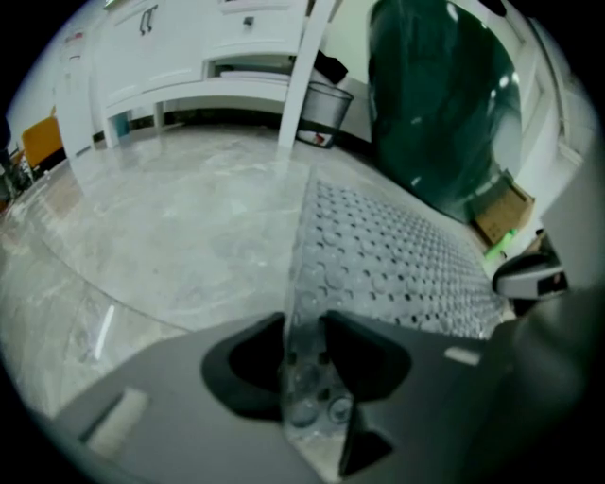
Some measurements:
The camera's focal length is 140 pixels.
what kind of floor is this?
It's a shiny, pale grey floor with a marble-like pattern.
Please tell me the depth of pixel (314, 114) as seen from the camera. Roughly is fine. Don't use digits.
fifty-one centimetres
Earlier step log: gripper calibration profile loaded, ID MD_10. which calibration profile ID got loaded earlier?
The calibration profile loaded earlier was MD_10.
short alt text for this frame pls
Fisheye view of a gripper holding a clear bumpy mat indoors
What's the front-to-back distance from pixel (226, 195) to pixel (287, 111), relative to the camera? Roughly is fine. Don't use digits.
sixteen centimetres
Pixel (244, 272) nearer to the lens than the dark wastebasket at (325, 112)? (Y/N)
Y
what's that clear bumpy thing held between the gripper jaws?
It looks like a clear plastic mat or sheet covered in round bumps.
How much distance separates the camera from pixel (221, 172)? Roughly is fine. Don't use digits.
twenty-three centimetres
